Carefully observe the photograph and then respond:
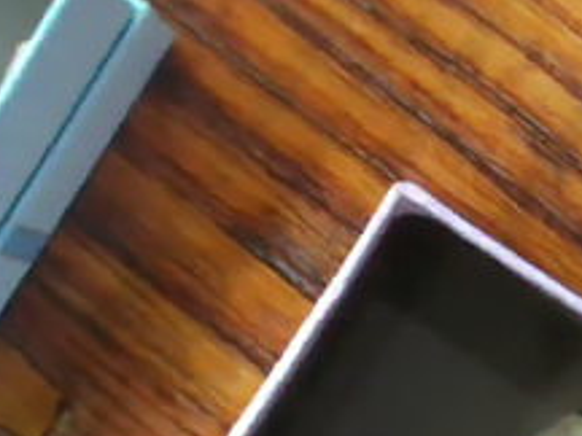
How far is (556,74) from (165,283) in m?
0.135

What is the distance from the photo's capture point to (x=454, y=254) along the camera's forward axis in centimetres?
35.9

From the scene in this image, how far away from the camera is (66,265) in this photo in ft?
1.266

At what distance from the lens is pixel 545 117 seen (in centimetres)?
36.5

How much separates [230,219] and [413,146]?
6.0cm

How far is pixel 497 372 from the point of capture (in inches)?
13.96

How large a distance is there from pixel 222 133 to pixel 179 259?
4.1 cm

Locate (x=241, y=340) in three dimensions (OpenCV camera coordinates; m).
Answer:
(-0.015, 0.037, 0.375)

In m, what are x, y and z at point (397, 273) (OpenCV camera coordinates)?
(0.031, 0.016, 0.362)

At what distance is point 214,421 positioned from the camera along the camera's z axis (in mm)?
374

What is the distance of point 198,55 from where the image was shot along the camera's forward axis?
0.385 metres

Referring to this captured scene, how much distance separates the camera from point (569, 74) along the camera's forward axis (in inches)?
14.37

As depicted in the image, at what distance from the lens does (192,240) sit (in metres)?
0.380

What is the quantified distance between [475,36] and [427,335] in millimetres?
93

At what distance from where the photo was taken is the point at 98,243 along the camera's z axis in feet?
1.263

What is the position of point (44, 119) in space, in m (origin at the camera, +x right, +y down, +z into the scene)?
(-0.065, -0.026, 0.343)

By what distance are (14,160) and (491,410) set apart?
0.150 metres

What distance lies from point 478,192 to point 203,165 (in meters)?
0.084
